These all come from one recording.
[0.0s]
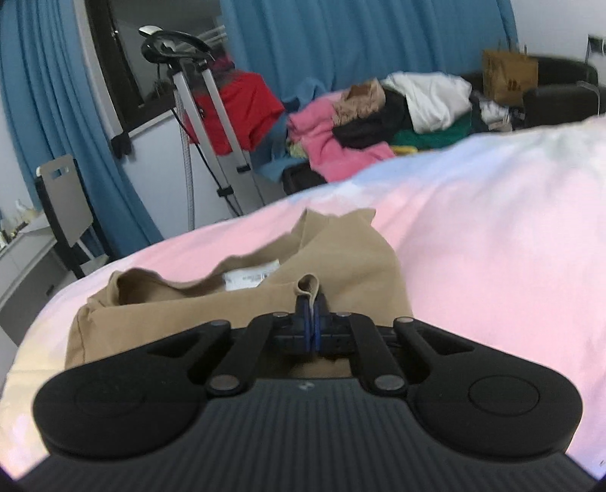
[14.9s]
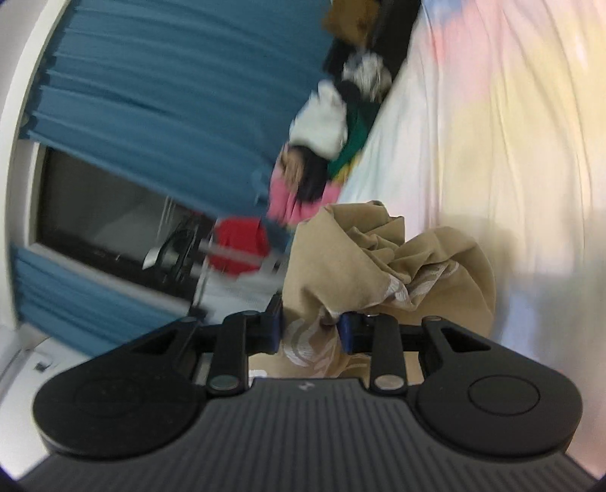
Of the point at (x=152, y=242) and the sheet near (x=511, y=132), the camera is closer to the sheet near (x=511, y=132).
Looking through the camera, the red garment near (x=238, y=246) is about 1303 mm away.
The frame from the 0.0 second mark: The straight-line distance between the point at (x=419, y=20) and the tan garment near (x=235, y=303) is 1510 mm.
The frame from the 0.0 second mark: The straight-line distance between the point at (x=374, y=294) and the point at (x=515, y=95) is 1444 mm.
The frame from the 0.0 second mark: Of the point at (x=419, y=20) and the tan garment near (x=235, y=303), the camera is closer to the tan garment near (x=235, y=303).
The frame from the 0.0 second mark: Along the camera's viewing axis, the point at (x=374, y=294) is 122 mm out.
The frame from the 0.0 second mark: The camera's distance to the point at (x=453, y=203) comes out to 220 mm.
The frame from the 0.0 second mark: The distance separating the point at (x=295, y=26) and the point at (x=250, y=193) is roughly 766 mm.
